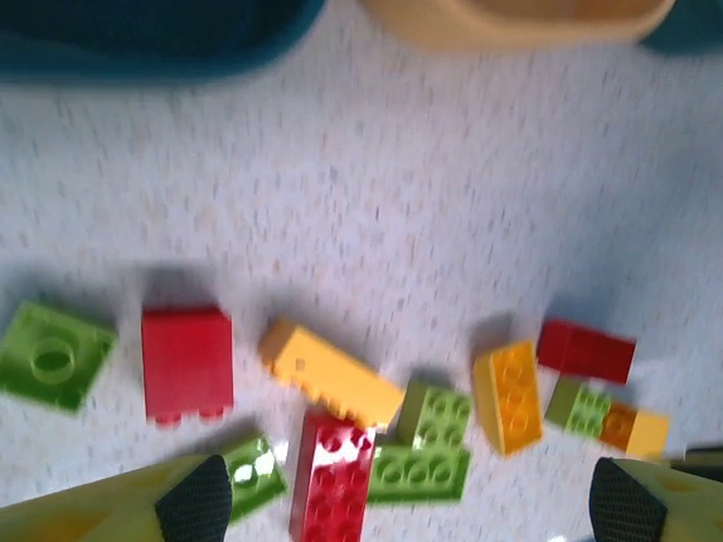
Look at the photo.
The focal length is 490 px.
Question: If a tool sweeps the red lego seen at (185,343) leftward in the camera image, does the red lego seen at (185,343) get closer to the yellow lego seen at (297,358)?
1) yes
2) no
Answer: 2

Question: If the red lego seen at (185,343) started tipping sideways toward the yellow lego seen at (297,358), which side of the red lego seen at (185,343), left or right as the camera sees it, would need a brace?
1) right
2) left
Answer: 1

